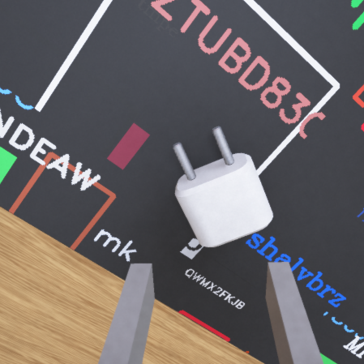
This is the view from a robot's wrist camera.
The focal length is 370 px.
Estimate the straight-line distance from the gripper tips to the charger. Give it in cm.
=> Around 7.3cm, I'd say.
